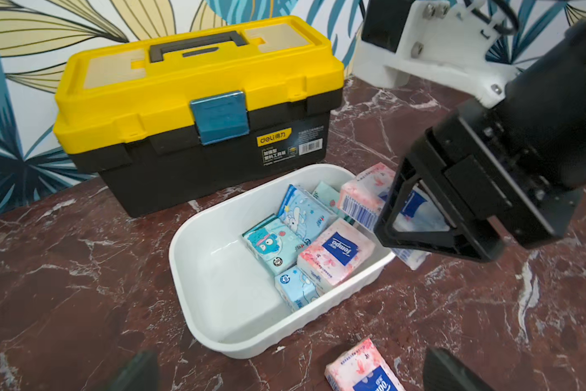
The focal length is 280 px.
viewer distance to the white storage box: 31.9 centimeters
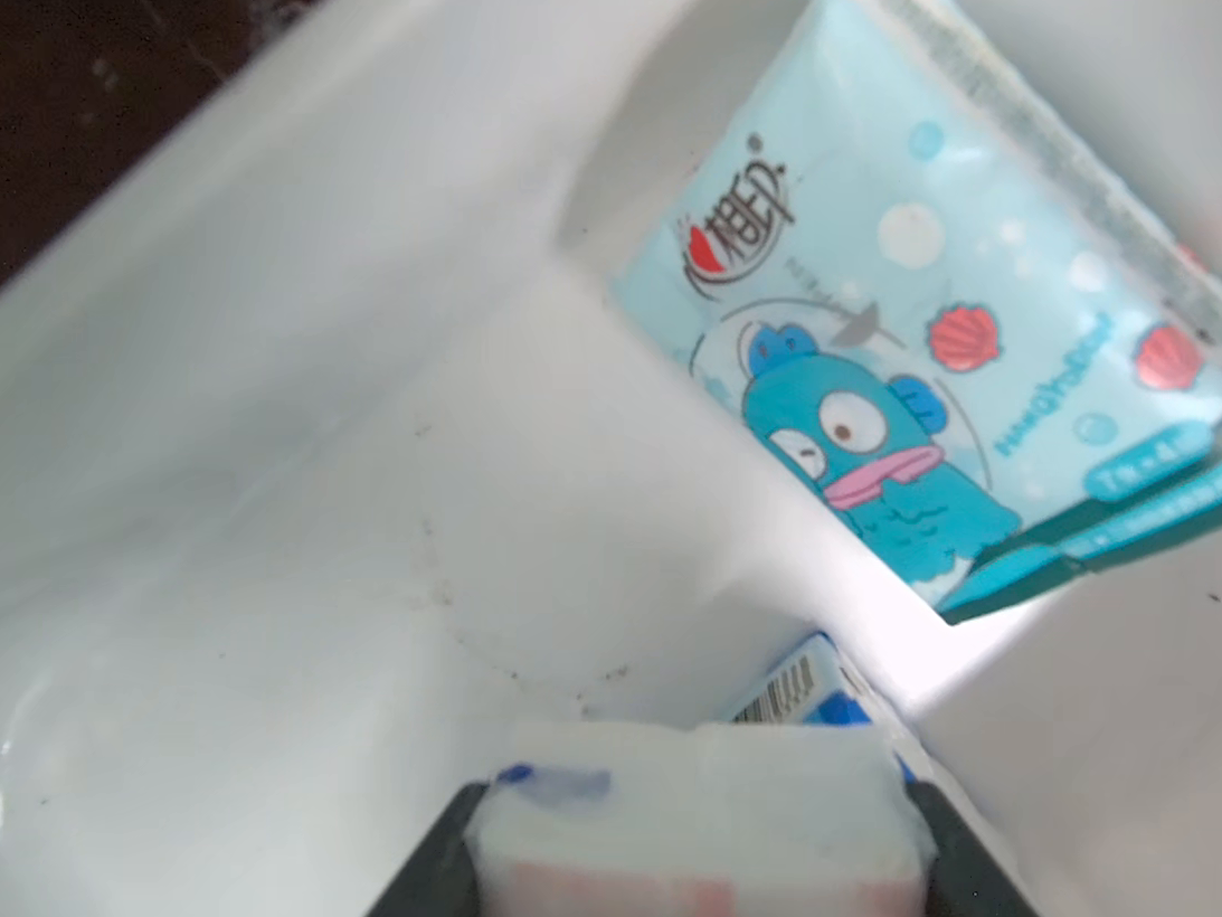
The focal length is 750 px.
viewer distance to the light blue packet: 8.4 centimeters
